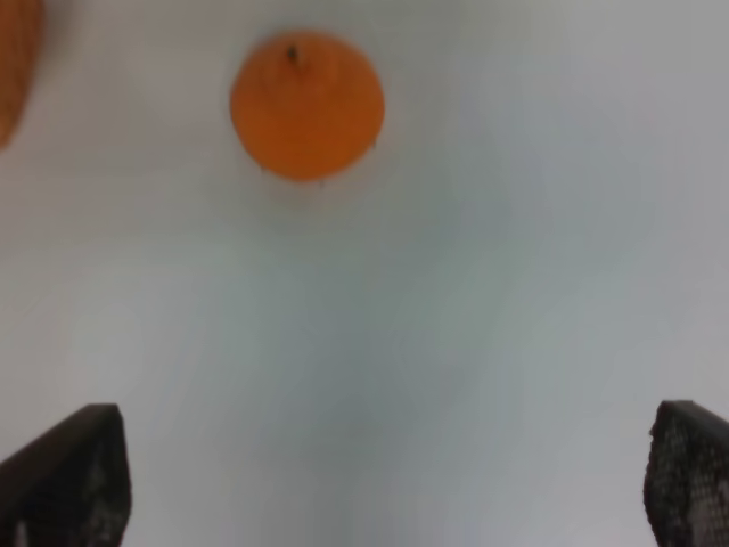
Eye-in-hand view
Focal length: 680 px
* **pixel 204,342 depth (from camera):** 38.5 cm
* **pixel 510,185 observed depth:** 41.0 cm
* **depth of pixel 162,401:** 37.7 cm
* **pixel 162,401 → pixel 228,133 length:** 16.2 cm
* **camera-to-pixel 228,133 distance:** 41.7 cm
